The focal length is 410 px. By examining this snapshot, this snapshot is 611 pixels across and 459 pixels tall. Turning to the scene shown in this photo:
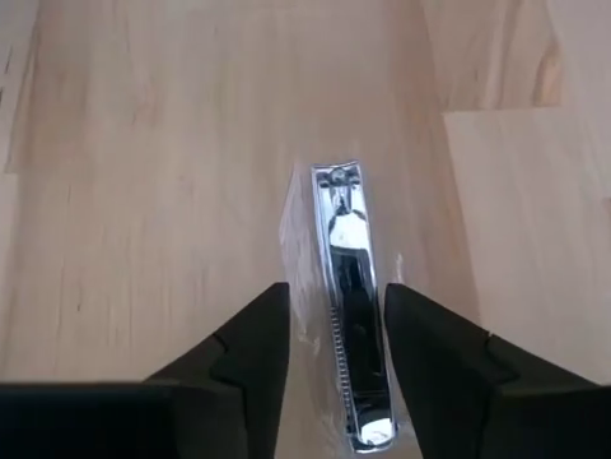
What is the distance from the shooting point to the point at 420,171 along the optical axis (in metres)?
0.132

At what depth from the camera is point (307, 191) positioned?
5.09 inches

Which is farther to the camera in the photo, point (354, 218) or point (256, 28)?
point (256, 28)

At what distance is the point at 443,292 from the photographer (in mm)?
122

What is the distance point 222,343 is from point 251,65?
0.104 meters

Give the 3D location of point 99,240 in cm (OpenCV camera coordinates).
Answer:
(-6.2, 0.3, 12.3)

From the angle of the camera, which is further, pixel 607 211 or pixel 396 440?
pixel 607 211

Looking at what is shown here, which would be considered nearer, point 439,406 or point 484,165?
point 439,406

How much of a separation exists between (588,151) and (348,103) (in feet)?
0.266

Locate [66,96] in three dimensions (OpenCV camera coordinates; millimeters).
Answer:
(-80, -45, 137)

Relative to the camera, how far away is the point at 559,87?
143 mm

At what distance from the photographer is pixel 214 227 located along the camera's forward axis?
12.5 centimetres

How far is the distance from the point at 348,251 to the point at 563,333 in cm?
6.7

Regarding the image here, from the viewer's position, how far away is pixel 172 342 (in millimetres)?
115

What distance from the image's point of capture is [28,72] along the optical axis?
0.457 feet

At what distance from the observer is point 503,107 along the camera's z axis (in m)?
0.140

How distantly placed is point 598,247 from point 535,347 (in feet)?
0.126

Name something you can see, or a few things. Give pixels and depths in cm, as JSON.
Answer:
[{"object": "wrapped nail clipper", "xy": [346, 316], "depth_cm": 11.4}]
